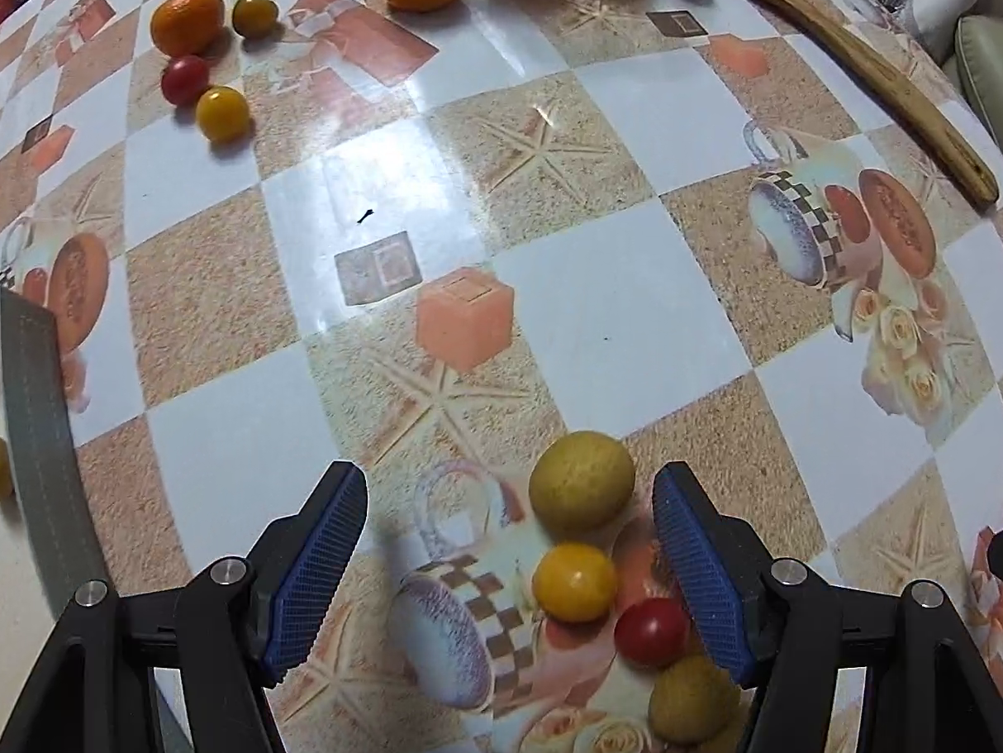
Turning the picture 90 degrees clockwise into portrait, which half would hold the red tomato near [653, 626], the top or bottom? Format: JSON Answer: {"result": "bottom"}
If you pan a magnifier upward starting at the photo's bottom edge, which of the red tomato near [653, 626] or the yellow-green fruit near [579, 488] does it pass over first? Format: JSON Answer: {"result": "the red tomato"}
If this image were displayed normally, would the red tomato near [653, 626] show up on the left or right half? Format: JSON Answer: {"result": "right"}
